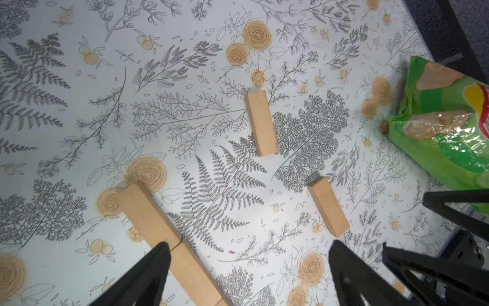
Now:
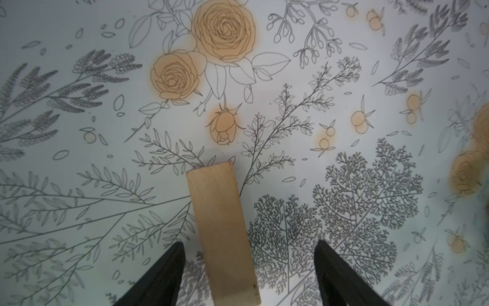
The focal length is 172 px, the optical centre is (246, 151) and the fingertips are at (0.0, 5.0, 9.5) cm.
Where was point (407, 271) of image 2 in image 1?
[343, 153]
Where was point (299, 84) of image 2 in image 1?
[290, 62]
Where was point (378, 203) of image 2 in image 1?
[328, 120]
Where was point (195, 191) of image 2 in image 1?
[251, 101]
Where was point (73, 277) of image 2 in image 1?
[195, 141]
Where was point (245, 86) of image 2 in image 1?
[267, 61]
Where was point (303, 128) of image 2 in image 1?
[293, 82]
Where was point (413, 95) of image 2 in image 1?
[343, 70]
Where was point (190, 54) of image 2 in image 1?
[242, 45]
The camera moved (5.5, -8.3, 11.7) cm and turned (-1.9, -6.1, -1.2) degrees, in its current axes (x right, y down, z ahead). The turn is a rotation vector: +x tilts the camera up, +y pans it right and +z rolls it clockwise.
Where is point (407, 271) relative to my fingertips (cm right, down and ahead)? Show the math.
Same point in image 1: (343, 153)
Lens distortion: small
With the camera's turn undone = (343, 153) rotated by (1.9, 6.1, 1.2) degrees = (369, 150)
Parallax in y = 150 - 271 = -121 px
Pixels from centre = 150 - 151 = -1 px
Depth = (focal length × move down - pixels from centre × move ahead) / parallax = (172 × (-8.3) - (-1) × 11.7) / (-121) = (-1427.6 - (-11.7)) / (-121) = -1415.9 / (-121) = 11.7 cm
Right of the camera ≈ 11.0 cm
Down from the camera ≈ 7.6 cm
Offset = (right, down, depth) - fingertips = (11.0, 7.6, 11.7) - (0.0, 5.0, 9.5) = (11.0, 2.6, 2.2) cm
Between the fingers? no
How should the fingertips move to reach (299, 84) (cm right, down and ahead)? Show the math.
Same point in image 1: (290, 62)
Lens distortion: small, but non-square pixels can throw off triangulation
Depth by eye ≈ 11.3 cm
Right of the camera ≈ 3.5 cm
Down from the camera ≈ -4.1 cm
Offset = (right, down, depth) - fingertips = (3.5, -4.1, 11.3) - (0.0, 5.0, 9.5) = (3.5, -9.1, 1.8) cm
Between the fingers? no
